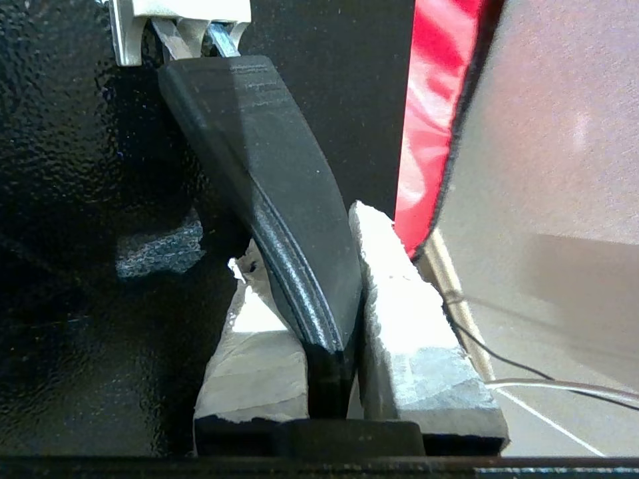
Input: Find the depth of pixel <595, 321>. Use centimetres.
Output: 39.3 cm
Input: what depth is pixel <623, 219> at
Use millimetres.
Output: 300 mm
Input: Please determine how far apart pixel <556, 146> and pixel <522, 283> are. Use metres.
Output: 0.177 m
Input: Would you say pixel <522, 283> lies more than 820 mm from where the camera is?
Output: nope
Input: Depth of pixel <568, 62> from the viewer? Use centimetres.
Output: 25.3 cm
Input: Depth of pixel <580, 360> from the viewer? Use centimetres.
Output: 45.3 cm
